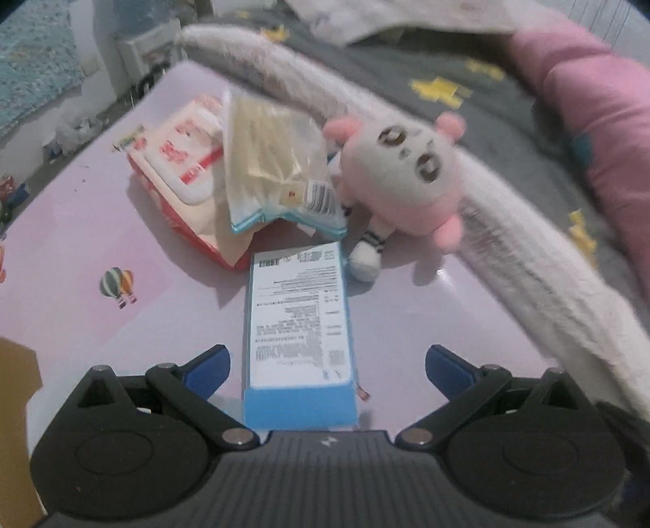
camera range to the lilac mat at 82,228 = 10 inches
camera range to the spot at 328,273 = 8 inches
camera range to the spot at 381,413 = 8 inches
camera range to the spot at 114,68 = 37 inches
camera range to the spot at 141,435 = 2 inches
